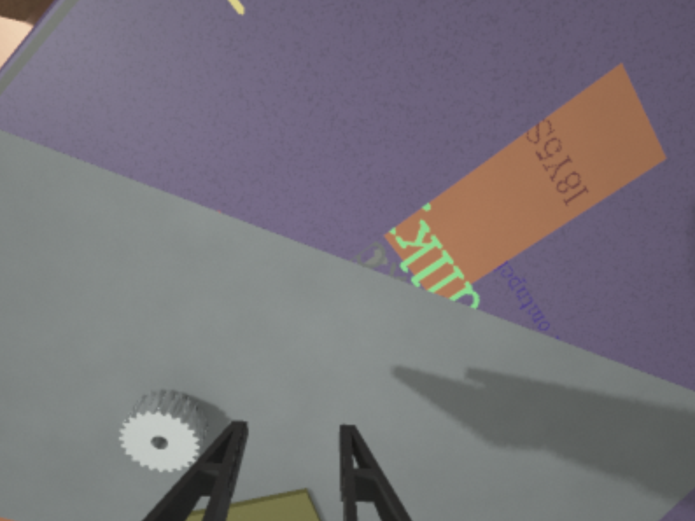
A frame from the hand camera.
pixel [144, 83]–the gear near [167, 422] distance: 16.2 centimetres
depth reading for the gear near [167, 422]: 21.0 centimetres
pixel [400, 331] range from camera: 21.7 centimetres
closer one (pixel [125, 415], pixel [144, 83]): pixel [144, 83]
